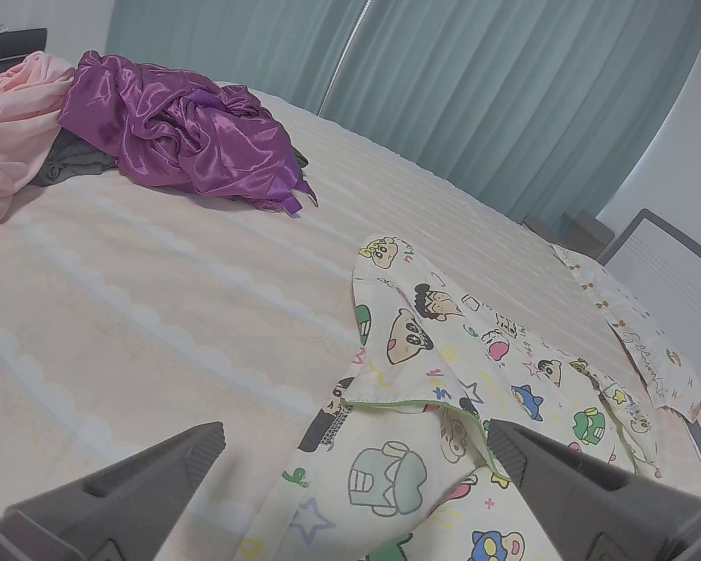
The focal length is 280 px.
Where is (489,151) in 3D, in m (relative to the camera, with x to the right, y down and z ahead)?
(0.704, -0.661, 1.268)

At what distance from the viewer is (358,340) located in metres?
0.229

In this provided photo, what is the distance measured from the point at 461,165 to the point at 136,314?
1.508 metres

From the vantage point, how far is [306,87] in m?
1.249

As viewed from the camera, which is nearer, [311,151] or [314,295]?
[314,295]

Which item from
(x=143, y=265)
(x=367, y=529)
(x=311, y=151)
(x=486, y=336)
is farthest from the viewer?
(x=311, y=151)

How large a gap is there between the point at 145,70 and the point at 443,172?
1384 millimetres

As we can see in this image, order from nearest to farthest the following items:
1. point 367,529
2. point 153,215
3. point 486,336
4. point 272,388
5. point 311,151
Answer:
point 367,529 < point 272,388 < point 153,215 < point 486,336 < point 311,151

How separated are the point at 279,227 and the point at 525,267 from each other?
0.620 meters

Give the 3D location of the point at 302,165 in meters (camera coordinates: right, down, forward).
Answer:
(-0.080, -0.192, 0.450)

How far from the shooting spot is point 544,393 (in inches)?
10.11

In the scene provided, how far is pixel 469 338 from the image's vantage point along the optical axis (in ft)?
0.890

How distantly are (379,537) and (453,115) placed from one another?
1.524 m

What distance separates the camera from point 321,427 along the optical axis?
15.8 cm

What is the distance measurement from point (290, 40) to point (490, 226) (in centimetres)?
130.1

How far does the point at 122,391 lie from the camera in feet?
0.404

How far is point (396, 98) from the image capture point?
121.8 centimetres

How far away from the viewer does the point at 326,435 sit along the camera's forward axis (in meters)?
0.155

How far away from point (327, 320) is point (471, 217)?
2.262 feet

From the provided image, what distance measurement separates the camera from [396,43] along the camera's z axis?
3.515ft

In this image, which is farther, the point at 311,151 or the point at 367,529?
the point at 311,151

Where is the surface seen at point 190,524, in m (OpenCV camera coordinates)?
(-0.074, 0.112, 0.092)
